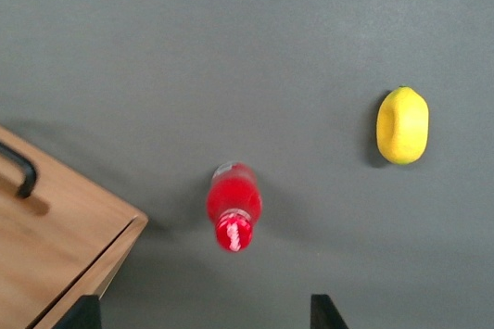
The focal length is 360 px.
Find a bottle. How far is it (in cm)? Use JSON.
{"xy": [234, 206], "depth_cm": 28.4}
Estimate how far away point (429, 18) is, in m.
0.400
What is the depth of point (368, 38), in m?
0.405
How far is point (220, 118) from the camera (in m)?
0.423
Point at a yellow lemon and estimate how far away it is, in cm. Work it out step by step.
Pixel: (401, 122)
Edges: (400, 164), (404, 86)
Size in the image = sqrt((404 - 400)^2 + (164 - 86)^2) = 78 px
Actual size: about 8.5 cm
Distance from the camera = focal length * actual size / size in the image = 360 * 8.5 / 78 = 39.2 cm
